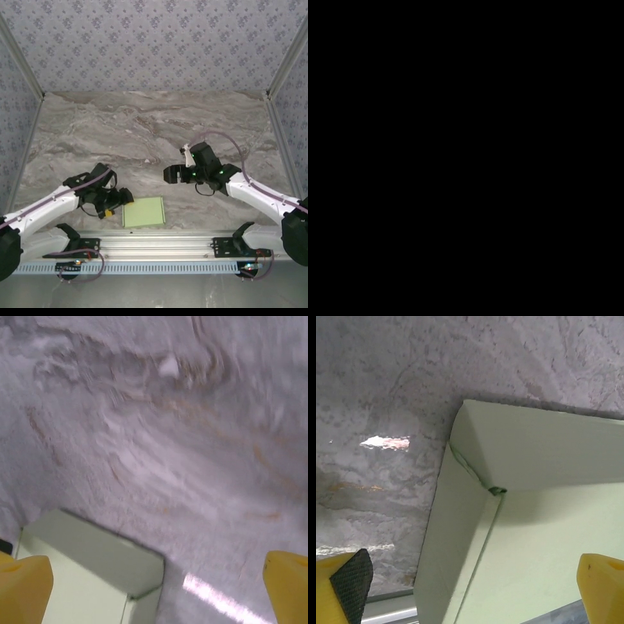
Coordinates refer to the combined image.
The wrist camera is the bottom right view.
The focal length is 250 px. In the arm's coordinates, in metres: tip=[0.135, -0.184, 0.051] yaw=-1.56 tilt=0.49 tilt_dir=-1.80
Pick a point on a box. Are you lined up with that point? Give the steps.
Box: pixel (553, 502)
Where the gripper would land: (460, 550)
Error right in the picture ≈ 0.036 m
Error up in the picture ≈ 0.017 m
Picture right, in the arm's axes = (cos(yaw), sin(yaw)) = (cos(-1.56), sin(-1.56)) = (0.011, -1.000)
Picture up, in the arm's axes = (-sin(yaw), cos(yaw)) = (1.000, 0.011)
Move = error right × picture right + error up × picture up = 0.036 × (0.011, -1.000) + 0.017 × (1.000, 0.011) = (0.017, -0.036) m
Goal = tip + move = (0.135, -0.184) + (0.017, -0.036) = (0.152, -0.220) m
Distance to move = √(0.017² + (-0.036)²) = 0.040 m
Lined up (within 0.02 m)? 0.040 ≥ 0.02, so no
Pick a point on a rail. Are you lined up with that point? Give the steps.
Rail: pixel (386, 608)
Where the gripper would land: (460, 550)
Error right in the picture ≈ -0.034 m
Error up in the picture ≈ -0.073 m
Picture right, in the arm's axes = (cos(yaw), sin(yaw)) = (cos(-1.56), sin(-1.56)) = (0.011, -1.000)
Picture up, in the arm's axes = (-sin(yaw), cos(yaw)) = (1.000, 0.011)
Move = error right × picture right + error up × picture up = -0.034 × (0.011, -1.000) + (-0.073) × (1.000, 0.011) = (-0.073, 0.033) m
Goal = tip + move = (0.135, -0.184) + (-0.073, 0.033) = (0.062, -0.151) m
Distance to move = √((-0.073)² + 0.033²) = 0.080 m
Lined up (within 0.02 m)? 0.080 ≥ 0.02, so no
